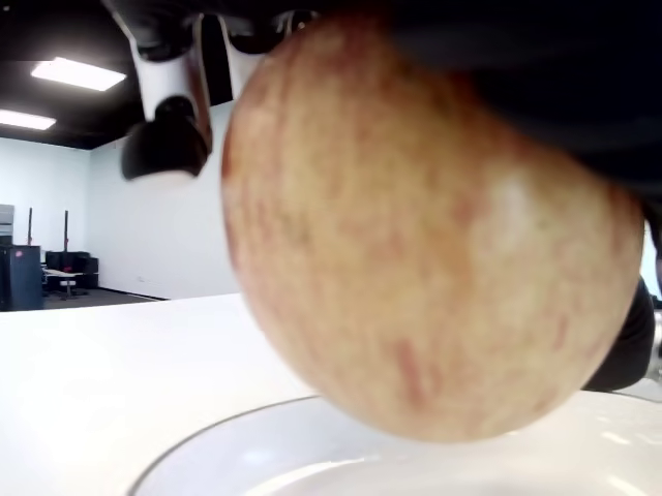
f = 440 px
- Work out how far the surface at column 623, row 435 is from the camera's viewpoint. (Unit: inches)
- 4.5 inches
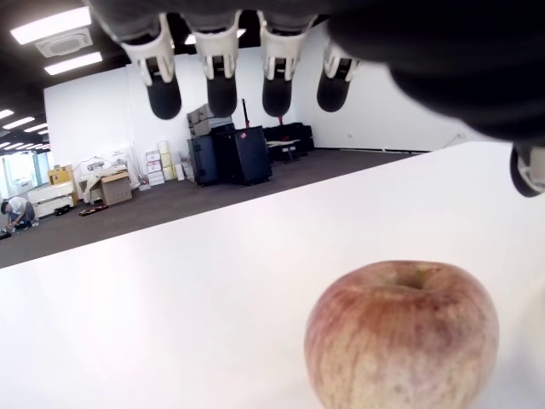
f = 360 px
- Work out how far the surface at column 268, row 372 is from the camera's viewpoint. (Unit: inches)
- 7.1 inches
